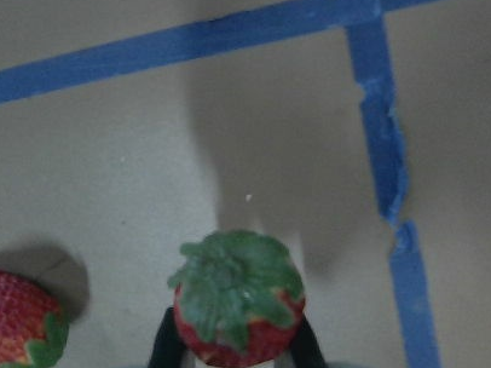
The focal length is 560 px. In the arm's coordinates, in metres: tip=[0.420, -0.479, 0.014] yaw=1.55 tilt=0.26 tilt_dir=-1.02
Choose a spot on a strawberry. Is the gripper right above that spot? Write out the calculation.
Strawberry: pixel (237, 302)
Going straight down, the gripper lands at: (239, 305)
Error right in the picture ≈ 0.004 m
Error up in the picture ≈ 0.025 m
Picture right, in the arm's axes = (cos(yaw), sin(yaw)) = (cos(1.55), sin(1.55)) = (0.021, 1.000)
Picture up, in the arm's axes = (-sin(yaw), cos(yaw)) = (-1.000, 0.021)
Move = error right · picture right + error up · picture up = 0.004 · (0.021, 1.000) + 0.025 · (-1.000, 0.021) = (-0.025, 0.005) m
Target = tip + move = (0.420, -0.479) + (-0.025, 0.005) = (0.395, -0.474) m
Length of the move = √((-0.025)² + 0.005²) = 0.025 m
Lined up (within 0.02 m)? 0.025 ≥ 0.02, so no
